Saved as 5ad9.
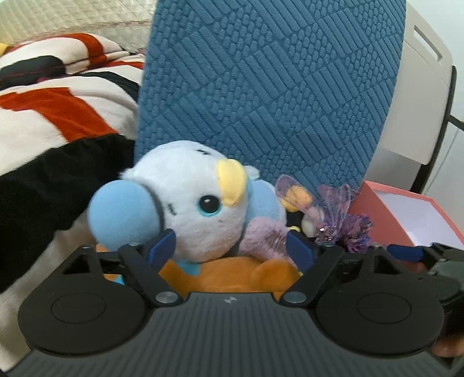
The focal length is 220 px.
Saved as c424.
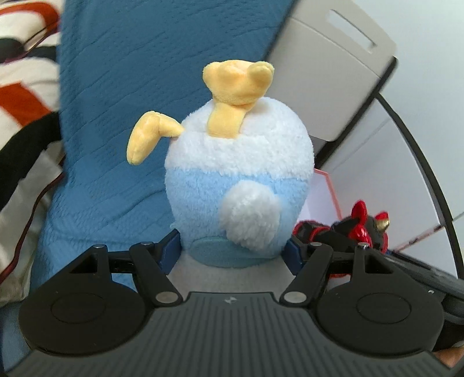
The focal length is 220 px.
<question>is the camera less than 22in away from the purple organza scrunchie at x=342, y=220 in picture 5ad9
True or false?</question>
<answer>true</answer>
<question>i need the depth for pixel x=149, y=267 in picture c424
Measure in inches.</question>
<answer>~3.3in</answer>
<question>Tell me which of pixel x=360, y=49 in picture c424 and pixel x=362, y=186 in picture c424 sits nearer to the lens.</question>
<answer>pixel x=360, y=49 in picture c424</answer>
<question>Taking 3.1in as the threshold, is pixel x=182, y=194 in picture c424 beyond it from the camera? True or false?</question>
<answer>true</answer>
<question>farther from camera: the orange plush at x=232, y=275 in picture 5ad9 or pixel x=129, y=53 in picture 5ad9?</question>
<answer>pixel x=129, y=53 in picture 5ad9</answer>
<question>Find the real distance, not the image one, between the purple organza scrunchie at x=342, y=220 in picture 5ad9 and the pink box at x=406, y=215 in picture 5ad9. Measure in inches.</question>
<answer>~11.9in</answer>
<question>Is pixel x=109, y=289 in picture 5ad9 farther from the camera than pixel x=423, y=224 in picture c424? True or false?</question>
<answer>false</answer>
